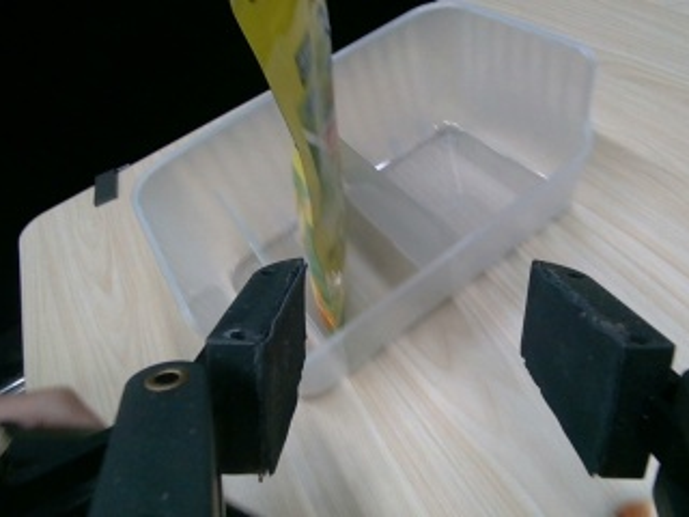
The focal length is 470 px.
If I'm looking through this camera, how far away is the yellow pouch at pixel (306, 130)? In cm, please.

15.0 cm

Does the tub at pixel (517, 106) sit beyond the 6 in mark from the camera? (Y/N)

Y

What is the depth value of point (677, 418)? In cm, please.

6.3 cm

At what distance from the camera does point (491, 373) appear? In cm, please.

23.8 cm

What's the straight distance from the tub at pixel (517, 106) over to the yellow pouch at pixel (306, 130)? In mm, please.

200 mm

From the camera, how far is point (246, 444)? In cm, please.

7.4 cm

